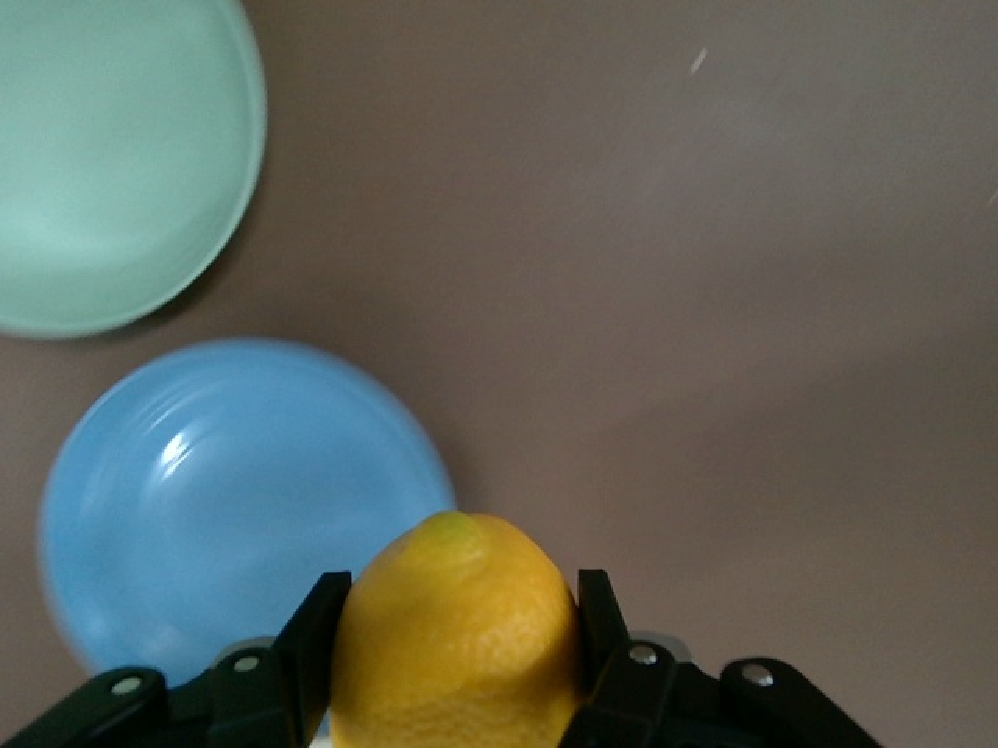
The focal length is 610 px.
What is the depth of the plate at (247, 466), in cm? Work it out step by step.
True span ≈ 19.0 cm
Opposite edges: (52, 610), (375, 381)
Span in the image = sqrt((375 - 52)^2 + (610 - 381)^2) = 396 px
Distance = focal length * true span / span in the image = 610 * 19.0 / 396 = 29.3 cm
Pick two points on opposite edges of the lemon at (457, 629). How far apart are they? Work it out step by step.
True span ≈ 5.4 cm
Opposite edges: (337, 629), (579, 629)
Span in the image = 579 - 337 = 242 px
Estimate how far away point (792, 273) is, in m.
0.297
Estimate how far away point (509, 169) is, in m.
0.295
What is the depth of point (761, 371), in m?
0.302
